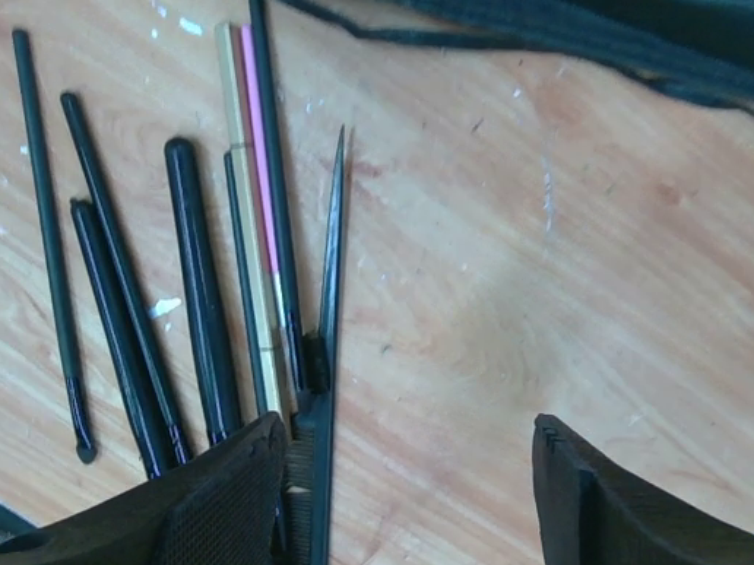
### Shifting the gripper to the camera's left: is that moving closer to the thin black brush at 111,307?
yes

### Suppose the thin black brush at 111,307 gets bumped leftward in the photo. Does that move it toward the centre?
no

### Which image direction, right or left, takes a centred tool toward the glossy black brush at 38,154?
left

